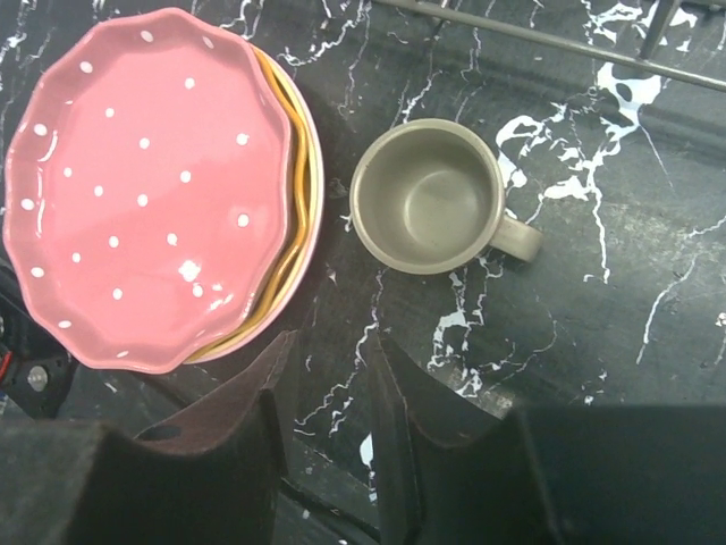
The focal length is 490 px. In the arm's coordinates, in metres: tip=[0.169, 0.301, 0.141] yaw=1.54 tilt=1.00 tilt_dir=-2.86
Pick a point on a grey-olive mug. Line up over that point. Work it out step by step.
Grey-olive mug: pixel (429, 218)
Where the gripper would land: (423, 321)
Gap right in the picture ≈ 0.006 m
Gap up in the picture ≈ 0.053 m
Picture right, in the arm's axes = (cos(yaw), sin(yaw)) = (cos(1.54), sin(1.54)) = (0.031, 1.000)
Picture up, in the arm's axes = (-sin(yaw), cos(yaw)) = (-1.000, 0.031)
Move = gap right × picture right + gap up × picture up = 0.006 × (0.031, 1.000) + 0.053 × (-1.000, 0.031) = (-0.053, 0.008) m
New position = tip + move = (0.169, 0.301) + (-0.053, 0.008) = (0.116, 0.309) m
Length of the move = √((-0.053)² + 0.008²) = 0.054 m
Lined up before the move (within 0.02 m)? 0.054 ≥ 0.02, so no
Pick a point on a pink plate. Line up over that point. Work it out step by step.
Pink plate: pixel (149, 170)
Where the gripper would land: (423, 321)
Gap right in the picture ≈ -0.143 m
Gap up in the picture ≈ 0.086 m
Picture right, in the arm's axes = (cos(yaw), sin(yaw)) = (cos(1.54), sin(1.54)) = (0.031, 1.000)
Picture up, in the arm's axes = (-sin(yaw), cos(yaw)) = (-1.000, 0.031)
Move = gap right × picture right + gap up × picture up = -0.143 × (0.031, 1.000) + 0.086 × (-1.000, 0.031) = (-0.090, -0.140) m
New position = tip + move = (0.169, 0.301) + (-0.090, -0.140) = (0.079, 0.161) m
Length of the move = √((-0.090)² + (-0.140)²) = 0.166 m
Lined up before the move (within 0.02 m)? 0.166 ≥ 0.02, so no
